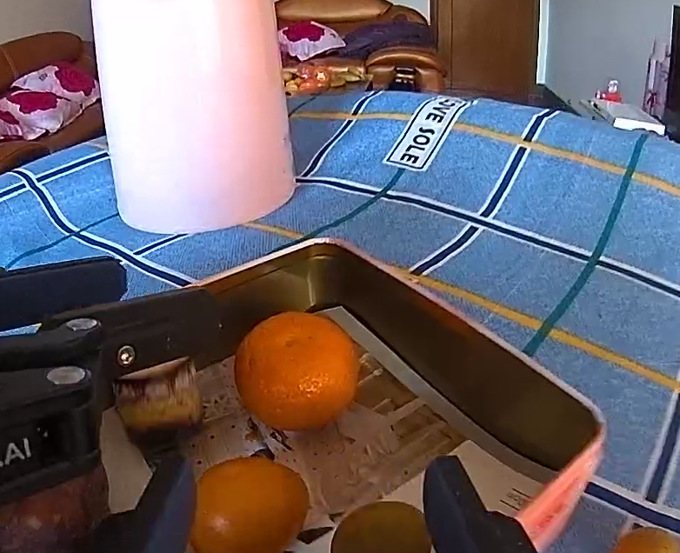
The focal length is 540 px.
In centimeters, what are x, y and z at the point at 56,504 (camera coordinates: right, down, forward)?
(-7.9, 6.2, 12.3)

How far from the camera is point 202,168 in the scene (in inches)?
13.19

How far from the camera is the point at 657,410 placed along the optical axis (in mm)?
198

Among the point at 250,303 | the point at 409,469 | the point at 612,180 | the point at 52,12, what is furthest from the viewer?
the point at 52,12

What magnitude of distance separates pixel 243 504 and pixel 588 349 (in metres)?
0.18

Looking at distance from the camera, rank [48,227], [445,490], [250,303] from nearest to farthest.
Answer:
[445,490] < [250,303] < [48,227]

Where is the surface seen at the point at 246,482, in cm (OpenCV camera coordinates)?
(-2.6, 5.8, 14.3)

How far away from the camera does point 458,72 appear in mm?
4076

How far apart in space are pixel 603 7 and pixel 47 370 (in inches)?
136.53

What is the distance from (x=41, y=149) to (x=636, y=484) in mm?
2271

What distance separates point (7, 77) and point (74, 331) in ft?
9.87

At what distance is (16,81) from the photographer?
233.1 cm

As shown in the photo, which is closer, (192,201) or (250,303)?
(250,303)

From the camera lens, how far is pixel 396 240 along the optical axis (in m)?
0.33

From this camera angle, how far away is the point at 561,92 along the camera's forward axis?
3.60 metres

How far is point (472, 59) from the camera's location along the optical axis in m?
4.01

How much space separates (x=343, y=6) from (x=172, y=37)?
3581 millimetres

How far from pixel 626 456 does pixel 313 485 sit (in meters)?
0.12

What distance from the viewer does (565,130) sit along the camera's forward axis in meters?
0.36

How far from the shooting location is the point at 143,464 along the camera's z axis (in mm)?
182

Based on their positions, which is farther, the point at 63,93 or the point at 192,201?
the point at 63,93

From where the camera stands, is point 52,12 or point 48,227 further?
point 52,12

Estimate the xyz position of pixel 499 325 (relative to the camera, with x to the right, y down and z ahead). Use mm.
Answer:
(78, 23, 251)
